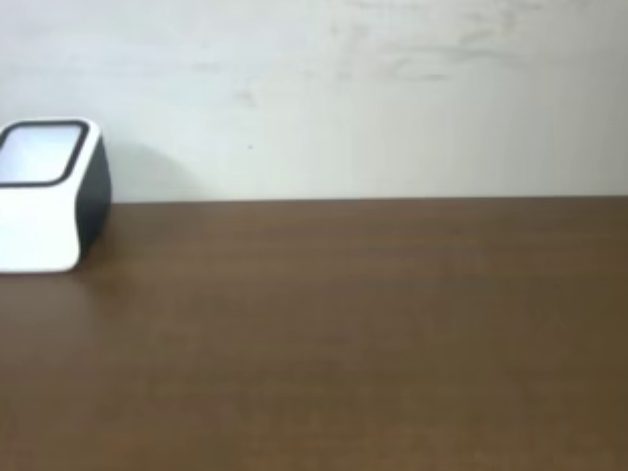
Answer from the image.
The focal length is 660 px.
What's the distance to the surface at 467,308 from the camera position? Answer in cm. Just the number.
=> 45.0
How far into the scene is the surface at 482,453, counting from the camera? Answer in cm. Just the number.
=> 32.5
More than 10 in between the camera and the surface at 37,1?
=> Yes
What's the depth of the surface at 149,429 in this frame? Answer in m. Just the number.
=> 0.356
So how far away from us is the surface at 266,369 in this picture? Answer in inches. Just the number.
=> 15.7
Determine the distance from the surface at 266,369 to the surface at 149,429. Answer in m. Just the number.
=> 0.078
